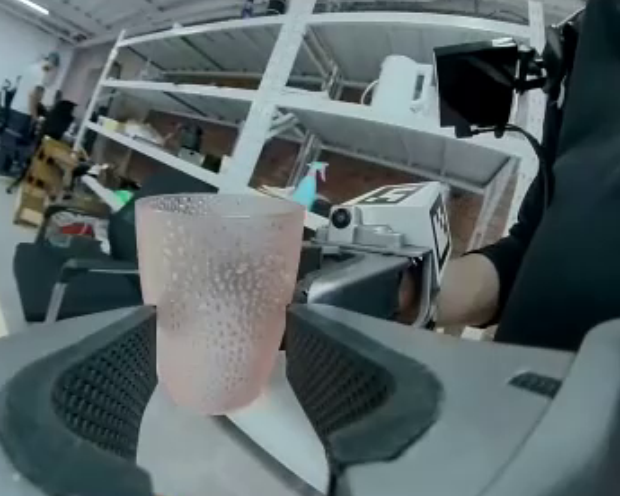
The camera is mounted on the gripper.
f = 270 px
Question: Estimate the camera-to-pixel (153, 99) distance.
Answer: 1.81 m.

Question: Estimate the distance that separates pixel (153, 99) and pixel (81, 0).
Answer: 3.53 m.

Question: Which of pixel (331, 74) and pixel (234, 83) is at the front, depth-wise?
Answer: Pixel (331, 74).

